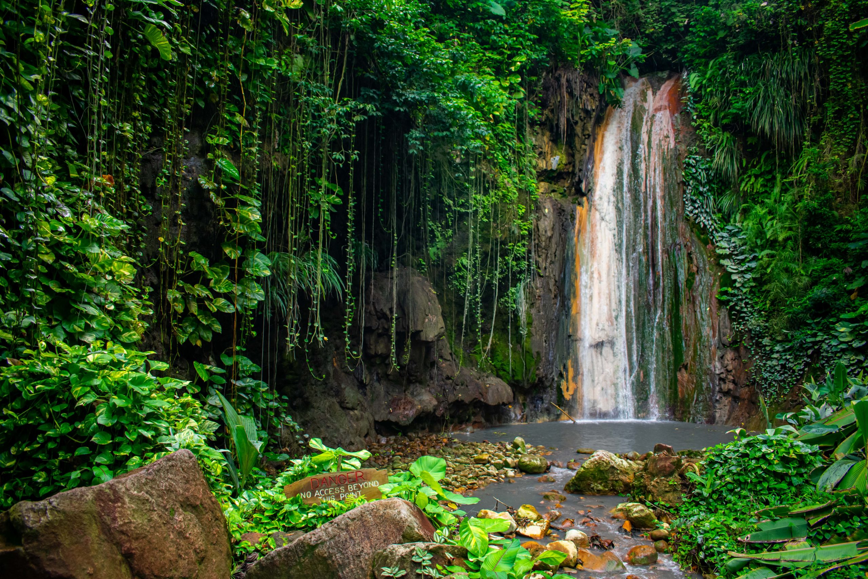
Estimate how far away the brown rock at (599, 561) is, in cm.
359.0
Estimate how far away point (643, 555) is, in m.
3.63
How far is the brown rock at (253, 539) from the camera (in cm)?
259.4
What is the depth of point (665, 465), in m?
4.85
